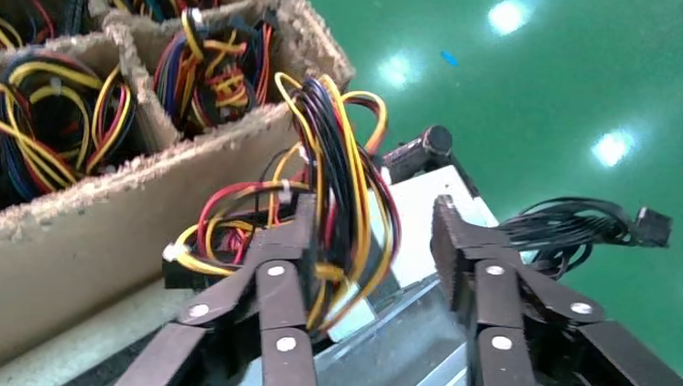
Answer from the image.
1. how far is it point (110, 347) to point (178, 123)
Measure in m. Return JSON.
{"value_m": 0.144}
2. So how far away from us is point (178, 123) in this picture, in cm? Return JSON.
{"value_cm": 26.9}
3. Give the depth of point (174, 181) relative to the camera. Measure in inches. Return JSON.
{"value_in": 9.4}
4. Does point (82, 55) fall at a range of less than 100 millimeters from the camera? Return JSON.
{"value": false}
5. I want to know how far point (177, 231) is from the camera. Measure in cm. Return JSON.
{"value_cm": 28.0}
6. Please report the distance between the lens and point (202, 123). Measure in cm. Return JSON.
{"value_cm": 27.9}
